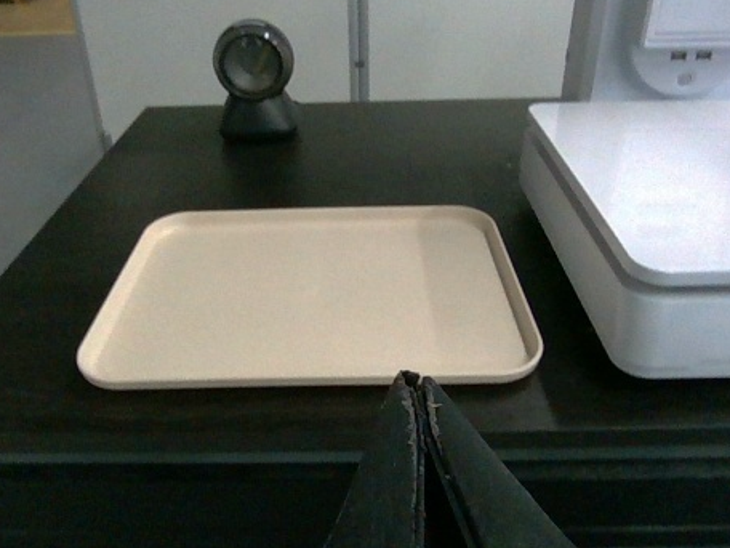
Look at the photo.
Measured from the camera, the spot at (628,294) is 0.37m away.
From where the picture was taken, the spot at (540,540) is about 0.07m away.
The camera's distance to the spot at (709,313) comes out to 0.36m.
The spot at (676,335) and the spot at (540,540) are 0.34m apart.
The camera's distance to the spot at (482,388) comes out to 0.40m.
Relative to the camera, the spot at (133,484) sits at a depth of 0.40m.
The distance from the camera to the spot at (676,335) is 0.37m.
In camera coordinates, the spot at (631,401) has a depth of 0.39m.
